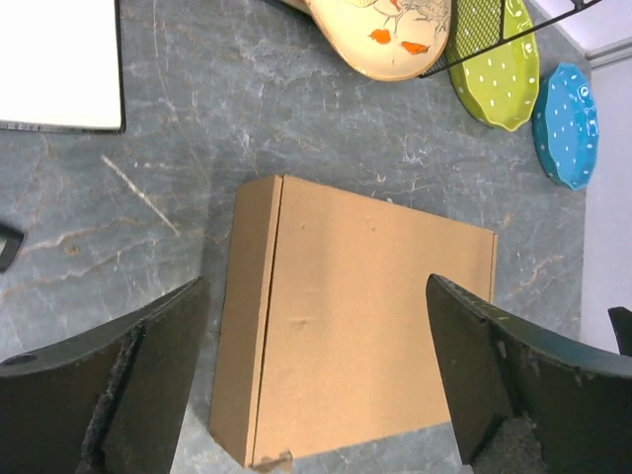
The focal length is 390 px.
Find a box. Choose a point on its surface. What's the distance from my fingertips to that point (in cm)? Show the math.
Where the fingertips would meet: at (317, 287), depth ≈ 14.9 cm
Box: at (328, 365), depth ≈ 26.4 cm
Forward = object depth - fingertip depth = 26.4 - 14.9 = 11.5 cm
Right of the fingertips ≈ 0.6 cm
Down from the fingertips ≈ 6.8 cm
Distance = √(forward² + right² + down²) = √(11.5² + 0.6² + 6.8²) = 13.4 cm
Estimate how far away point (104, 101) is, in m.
0.22
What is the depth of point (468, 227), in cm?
36.4
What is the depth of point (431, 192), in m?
0.43
